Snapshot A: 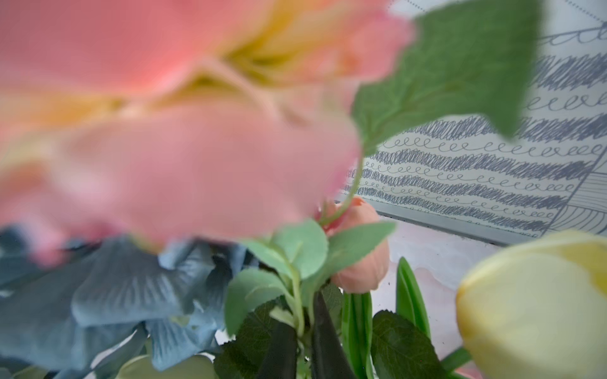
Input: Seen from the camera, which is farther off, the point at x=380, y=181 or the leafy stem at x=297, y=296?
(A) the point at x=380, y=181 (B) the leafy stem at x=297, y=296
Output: A
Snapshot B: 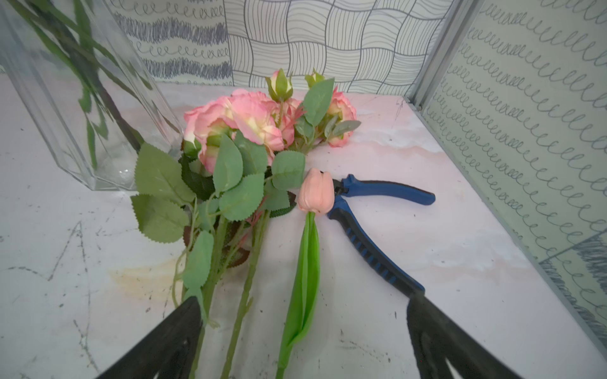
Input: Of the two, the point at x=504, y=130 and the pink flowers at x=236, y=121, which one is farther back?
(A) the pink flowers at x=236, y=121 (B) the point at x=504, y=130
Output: B
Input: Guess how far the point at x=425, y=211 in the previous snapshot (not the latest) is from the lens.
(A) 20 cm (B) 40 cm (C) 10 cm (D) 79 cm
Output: B
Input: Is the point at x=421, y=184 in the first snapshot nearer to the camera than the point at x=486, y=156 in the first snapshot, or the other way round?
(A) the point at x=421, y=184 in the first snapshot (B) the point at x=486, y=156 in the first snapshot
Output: B
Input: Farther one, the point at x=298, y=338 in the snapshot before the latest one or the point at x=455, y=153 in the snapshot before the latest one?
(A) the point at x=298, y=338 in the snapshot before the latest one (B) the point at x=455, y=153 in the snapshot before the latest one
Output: B
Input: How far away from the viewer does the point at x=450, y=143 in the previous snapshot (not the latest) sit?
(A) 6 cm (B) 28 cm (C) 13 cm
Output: B
